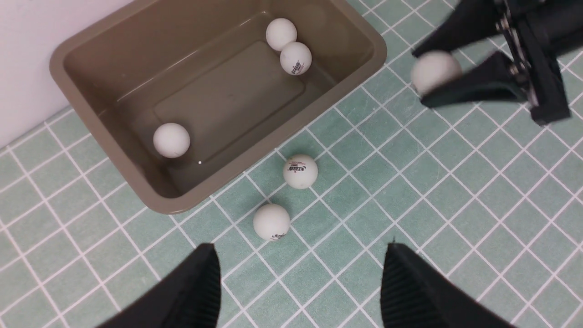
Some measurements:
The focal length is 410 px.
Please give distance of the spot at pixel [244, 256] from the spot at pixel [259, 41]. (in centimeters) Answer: I'd say 28.9 cm.
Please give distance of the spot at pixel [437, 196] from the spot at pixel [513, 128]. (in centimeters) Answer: I'd say 14.3 cm.
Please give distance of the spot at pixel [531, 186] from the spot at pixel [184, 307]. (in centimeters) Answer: I'd say 52.0 cm.
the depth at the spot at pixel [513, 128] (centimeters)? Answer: Maybe 52.8 cm.
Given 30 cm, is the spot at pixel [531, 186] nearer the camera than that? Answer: No
